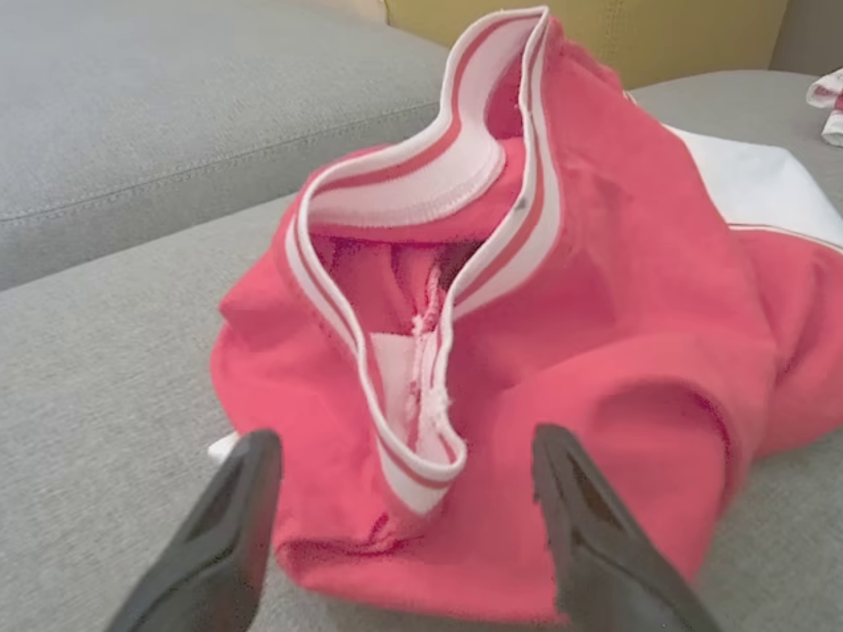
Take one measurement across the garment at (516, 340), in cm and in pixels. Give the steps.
Actual size ≈ 12.1 cm
Edges: (345, 158), (708, 544)
Apparent size = √((708 − 345)² + (544 − 158)²) = 530 px
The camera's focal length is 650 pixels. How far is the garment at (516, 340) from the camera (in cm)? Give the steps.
Depth = focal length × actual size / apparent size = 650 × 12.1 / 530 = 14.8 cm
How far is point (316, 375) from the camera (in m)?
0.173
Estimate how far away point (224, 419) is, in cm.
21.3
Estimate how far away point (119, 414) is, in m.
0.219
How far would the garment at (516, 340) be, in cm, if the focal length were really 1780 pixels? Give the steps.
Depth = focal length × actual size / apparent size = 1780 × 12.1 / 530 = 40.6 cm
